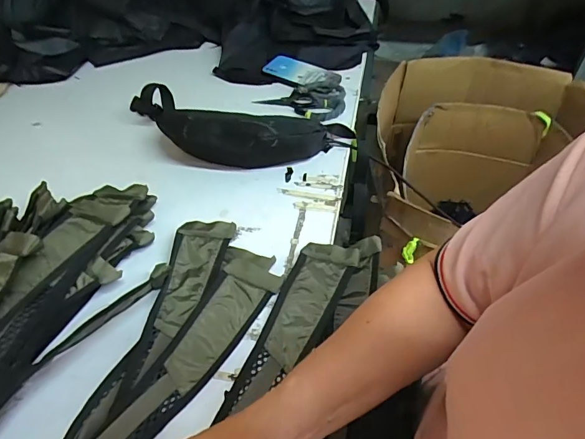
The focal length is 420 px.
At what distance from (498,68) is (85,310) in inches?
47.14

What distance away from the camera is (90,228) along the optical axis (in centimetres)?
54.5

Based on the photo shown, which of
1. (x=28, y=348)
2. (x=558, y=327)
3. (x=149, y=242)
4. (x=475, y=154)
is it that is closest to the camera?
(x=558, y=327)

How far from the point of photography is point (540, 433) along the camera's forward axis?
0.737 ft

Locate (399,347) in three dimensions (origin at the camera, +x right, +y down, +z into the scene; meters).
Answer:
(0.091, 0.108, 0.354)

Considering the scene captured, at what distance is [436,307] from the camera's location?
1.219ft

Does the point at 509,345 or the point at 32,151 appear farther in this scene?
the point at 32,151

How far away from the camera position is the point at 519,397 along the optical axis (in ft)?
0.79

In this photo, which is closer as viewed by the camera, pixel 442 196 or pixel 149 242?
pixel 149 242

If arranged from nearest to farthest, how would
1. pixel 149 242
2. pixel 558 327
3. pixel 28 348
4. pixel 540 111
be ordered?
pixel 558 327 < pixel 28 348 < pixel 149 242 < pixel 540 111

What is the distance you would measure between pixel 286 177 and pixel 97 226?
297mm

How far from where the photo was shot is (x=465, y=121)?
1.23m

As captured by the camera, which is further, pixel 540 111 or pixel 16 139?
pixel 540 111

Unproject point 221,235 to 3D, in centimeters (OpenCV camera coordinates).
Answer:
(-10.1, 2.3, 59.5)

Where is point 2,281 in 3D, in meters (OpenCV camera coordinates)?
(-0.320, 0.068, 0.462)

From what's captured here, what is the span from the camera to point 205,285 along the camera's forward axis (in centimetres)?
55.0

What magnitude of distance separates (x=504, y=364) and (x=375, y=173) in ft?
2.59

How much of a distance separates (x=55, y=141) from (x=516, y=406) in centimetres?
89.0

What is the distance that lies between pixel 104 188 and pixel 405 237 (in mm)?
624

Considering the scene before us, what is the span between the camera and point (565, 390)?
0.21 m

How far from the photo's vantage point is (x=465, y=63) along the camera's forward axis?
47.19 inches

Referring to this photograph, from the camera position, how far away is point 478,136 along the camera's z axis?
4.150ft

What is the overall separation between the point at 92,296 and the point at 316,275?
289 mm
